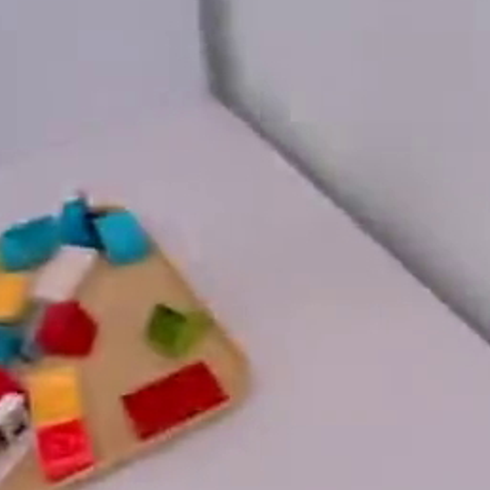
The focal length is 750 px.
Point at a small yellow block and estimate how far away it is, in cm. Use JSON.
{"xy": [52, 386], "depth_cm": 52.1}
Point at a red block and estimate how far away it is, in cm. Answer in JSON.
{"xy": [173, 399], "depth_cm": 51.5}
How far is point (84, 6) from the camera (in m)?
0.705
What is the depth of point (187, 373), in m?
0.527
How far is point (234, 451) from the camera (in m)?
0.513
